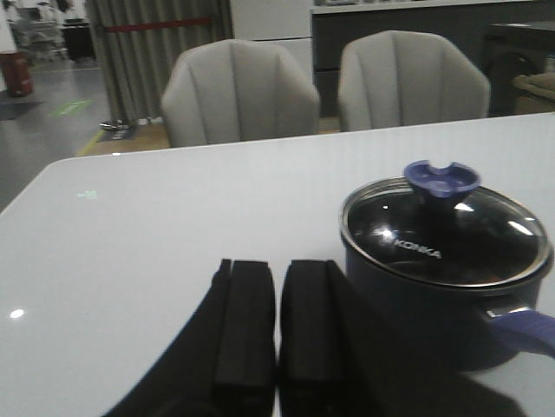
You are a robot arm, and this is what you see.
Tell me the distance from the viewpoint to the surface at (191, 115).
128.6 centimeters
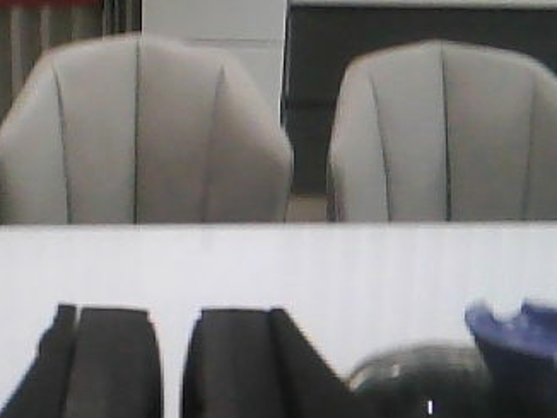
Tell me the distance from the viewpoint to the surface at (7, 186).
123.2 centimeters
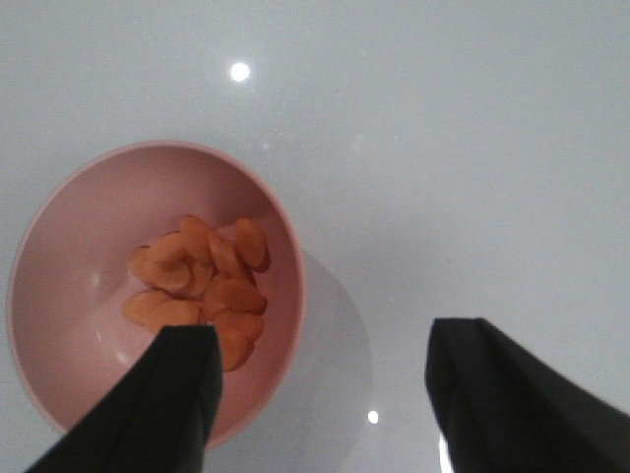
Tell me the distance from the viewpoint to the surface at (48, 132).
30.2 centimeters
